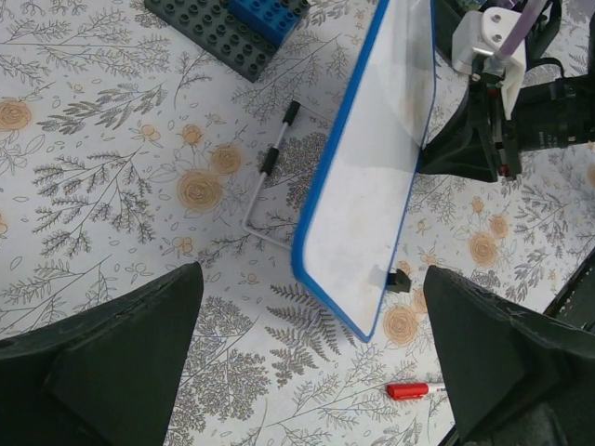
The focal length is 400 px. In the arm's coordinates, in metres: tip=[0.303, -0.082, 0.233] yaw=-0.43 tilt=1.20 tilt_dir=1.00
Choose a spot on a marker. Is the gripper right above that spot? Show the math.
Marker: pixel (410, 390)
Where the gripper would land: (229, 319)
Error right in the picture ≈ 0.175 m
Error up in the picture ≈ -0.063 m
Picture right, in the arm's axes = (cos(yaw), sin(yaw)) = (cos(-0.43), sin(-0.43)) = (0.909, -0.417)
Picture up, in the arm's axes = (-sin(yaw), cos(yaw)) = (0.417, 0.909)
Move = error right · picture right + error up · picture up = 0.175 · (0.909, -0.417) + (-0.063) · (0.417, 0.909) = (0.133, -0.130) m
Goal = tip + move = (0.303, -0.082) + (0.133, -0.130) = (0.436, -0.212) m
Length of the move = √(0.133² + (-0.130)²) = 0.186 m
Lined up (within 0.02 m)? 0.186 ≥ 0.02, so no
